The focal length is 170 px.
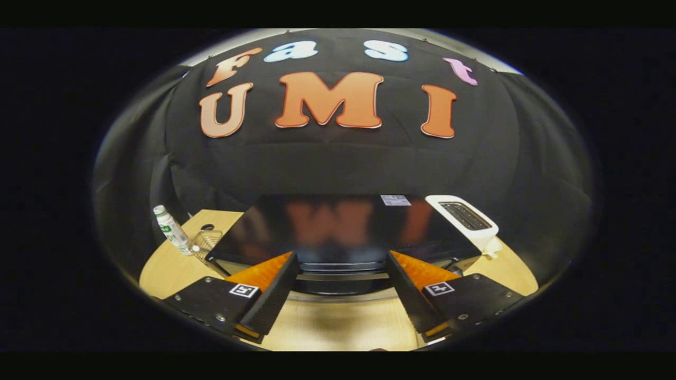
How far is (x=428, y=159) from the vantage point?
24.84 inches

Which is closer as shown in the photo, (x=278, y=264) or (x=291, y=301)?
(x=278, y=264)

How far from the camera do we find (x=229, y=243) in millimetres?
185

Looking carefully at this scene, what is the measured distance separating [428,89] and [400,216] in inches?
24.74

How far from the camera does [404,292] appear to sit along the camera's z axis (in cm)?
9.5

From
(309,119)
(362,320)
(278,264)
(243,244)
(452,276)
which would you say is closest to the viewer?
(452,276)

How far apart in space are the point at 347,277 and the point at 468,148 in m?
0.80

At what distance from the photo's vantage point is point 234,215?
0.62m

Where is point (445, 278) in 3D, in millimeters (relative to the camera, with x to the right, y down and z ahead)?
(68, 62, 88)

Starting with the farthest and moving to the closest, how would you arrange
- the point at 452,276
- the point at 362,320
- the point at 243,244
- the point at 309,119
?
the point at 309,119, the point at 362,320, the point at 243,244, the point at 452,276

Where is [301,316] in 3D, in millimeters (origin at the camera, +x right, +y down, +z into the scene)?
(-80, 265, 249)

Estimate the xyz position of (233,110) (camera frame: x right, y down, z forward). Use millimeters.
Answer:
(-465, -423, 537)

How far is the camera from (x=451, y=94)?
1.633 ft

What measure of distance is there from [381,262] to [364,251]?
0.086 feet

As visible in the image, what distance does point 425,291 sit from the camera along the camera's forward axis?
74mm

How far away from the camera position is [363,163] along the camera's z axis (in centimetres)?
64.8

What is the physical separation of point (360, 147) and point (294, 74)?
43.8 cm

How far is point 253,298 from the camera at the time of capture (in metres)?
0.07

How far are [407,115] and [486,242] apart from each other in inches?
21.99

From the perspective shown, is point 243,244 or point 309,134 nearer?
point 243,244

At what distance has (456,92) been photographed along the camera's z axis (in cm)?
49.0

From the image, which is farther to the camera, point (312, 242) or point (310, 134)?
point (310, 134)

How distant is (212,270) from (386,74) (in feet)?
3.10
